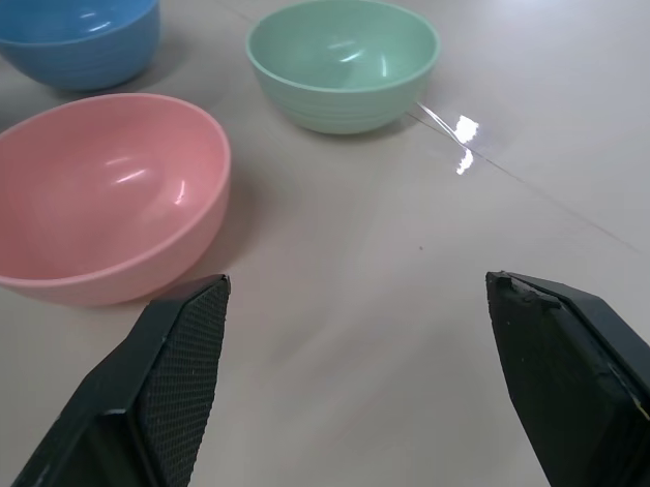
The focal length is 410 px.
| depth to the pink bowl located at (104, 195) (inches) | 10 |
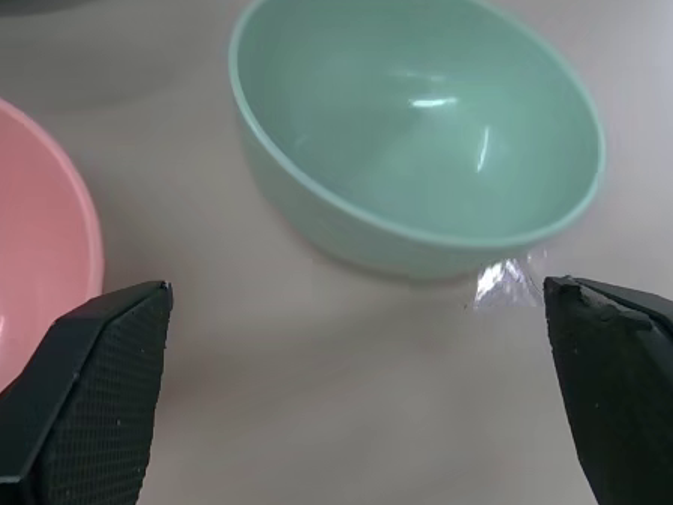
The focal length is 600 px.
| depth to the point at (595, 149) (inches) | 9 |
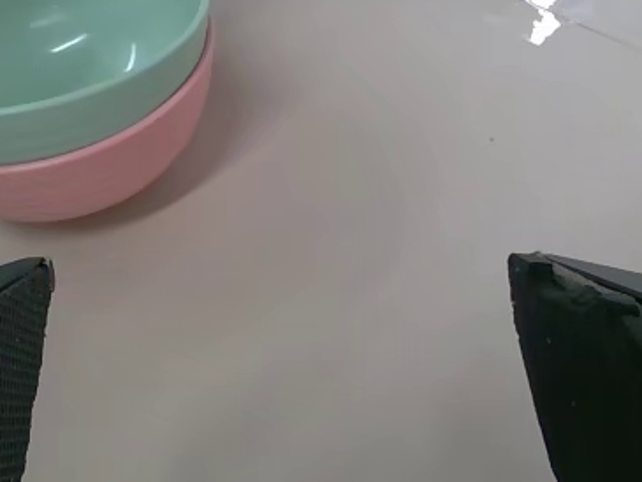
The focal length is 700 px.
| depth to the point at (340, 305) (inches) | 9 |
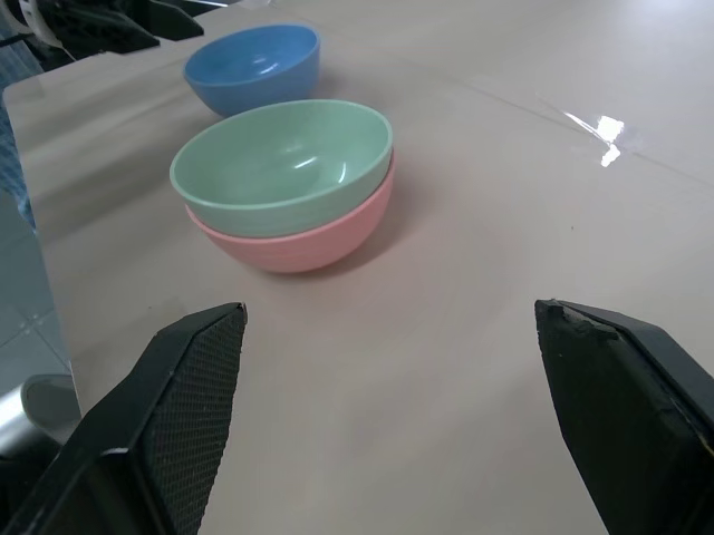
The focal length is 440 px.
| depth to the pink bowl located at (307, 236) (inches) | 9 |
